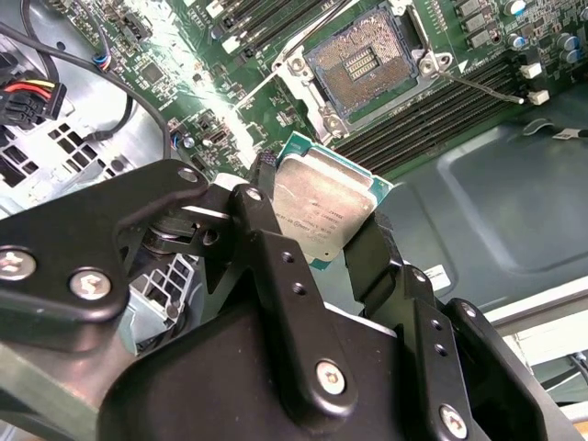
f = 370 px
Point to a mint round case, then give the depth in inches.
I can't find the mint round case in this picture.
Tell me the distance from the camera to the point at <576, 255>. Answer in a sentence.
I'd say 6.7 in.
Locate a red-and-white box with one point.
There isn't a red-and-white box in this view.
